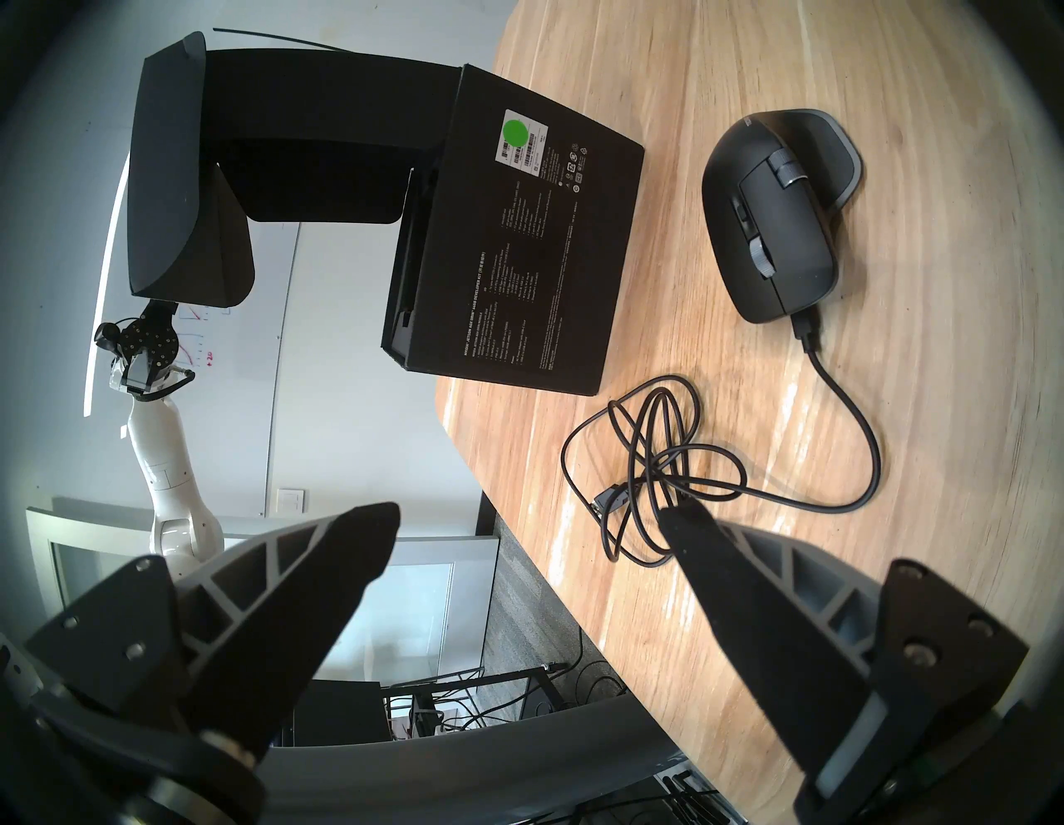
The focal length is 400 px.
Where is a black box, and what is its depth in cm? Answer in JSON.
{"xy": [515, 233], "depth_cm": 27.6}
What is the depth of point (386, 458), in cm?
209.1
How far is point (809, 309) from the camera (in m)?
0.176
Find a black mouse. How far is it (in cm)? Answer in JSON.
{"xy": [781, 173], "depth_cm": 15.6}
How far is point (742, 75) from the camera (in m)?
0.221
